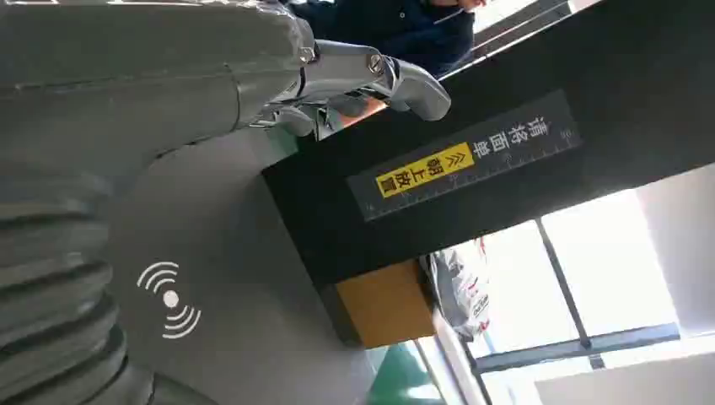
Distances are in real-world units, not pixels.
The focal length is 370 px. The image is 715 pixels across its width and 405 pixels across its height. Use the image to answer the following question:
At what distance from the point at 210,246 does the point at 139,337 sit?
0.283 ft

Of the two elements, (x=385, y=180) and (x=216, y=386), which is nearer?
(x=216, y=386)

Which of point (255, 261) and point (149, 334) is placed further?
point (255, 261)

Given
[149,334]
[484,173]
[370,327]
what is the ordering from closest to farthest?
[149,334], [484,173], [370,327]

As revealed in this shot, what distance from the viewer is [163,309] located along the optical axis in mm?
231

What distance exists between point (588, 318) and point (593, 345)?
125 mm

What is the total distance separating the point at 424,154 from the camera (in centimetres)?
31.6

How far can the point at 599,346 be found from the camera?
5.524 feet

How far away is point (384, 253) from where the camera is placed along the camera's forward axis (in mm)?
342

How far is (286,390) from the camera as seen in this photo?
29.0 cm

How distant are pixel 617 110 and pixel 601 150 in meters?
0.031

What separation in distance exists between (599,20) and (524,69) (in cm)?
5.9

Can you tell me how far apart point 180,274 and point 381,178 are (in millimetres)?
179

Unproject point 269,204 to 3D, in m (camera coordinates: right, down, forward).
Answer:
(-0.087, 0.000, 0.369)

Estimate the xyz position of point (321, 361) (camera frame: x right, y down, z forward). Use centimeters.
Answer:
(-3.3, 14.9, 34.6)

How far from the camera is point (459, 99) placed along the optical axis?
0.992 feet

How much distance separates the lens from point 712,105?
26.0 cm

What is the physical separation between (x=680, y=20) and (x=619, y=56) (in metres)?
0.041

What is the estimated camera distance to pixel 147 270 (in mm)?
231

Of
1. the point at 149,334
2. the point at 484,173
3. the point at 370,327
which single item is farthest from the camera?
the point at 370,327

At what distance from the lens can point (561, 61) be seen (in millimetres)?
279

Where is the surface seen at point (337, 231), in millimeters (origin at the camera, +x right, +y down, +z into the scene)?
(-18, 26, 351)

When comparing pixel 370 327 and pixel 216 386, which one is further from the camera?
pixel 370 327
